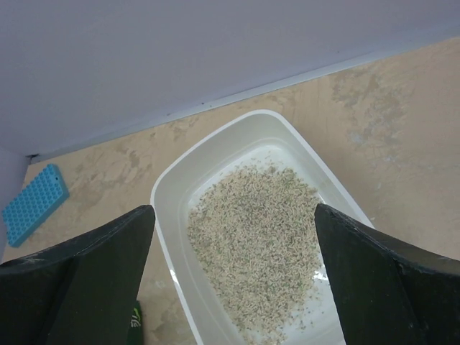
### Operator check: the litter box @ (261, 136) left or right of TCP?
right

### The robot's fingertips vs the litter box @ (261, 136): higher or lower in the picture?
lower

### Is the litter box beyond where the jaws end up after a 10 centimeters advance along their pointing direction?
yes

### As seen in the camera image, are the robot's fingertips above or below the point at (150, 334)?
above

